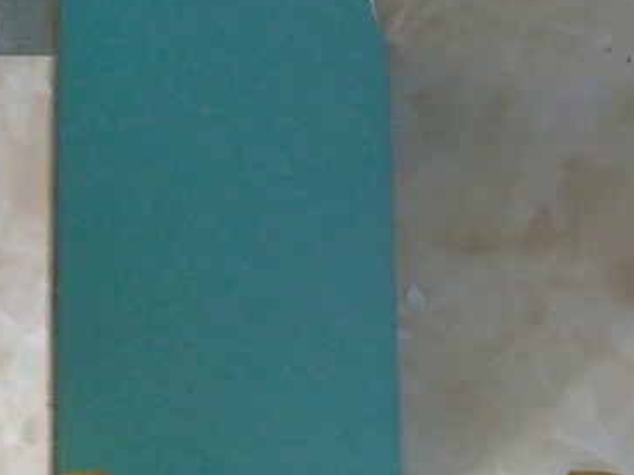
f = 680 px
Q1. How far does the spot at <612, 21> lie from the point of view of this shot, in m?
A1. Looks like 0.239m.

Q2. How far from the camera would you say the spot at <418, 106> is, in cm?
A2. Around 26.9cm.

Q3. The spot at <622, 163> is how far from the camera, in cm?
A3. I'd say 23.5cm.

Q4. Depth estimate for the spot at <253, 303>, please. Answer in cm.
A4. About 15.9cm.

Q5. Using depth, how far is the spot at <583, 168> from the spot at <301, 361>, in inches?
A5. 5.1in

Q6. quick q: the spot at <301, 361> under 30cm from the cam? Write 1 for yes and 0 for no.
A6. 1

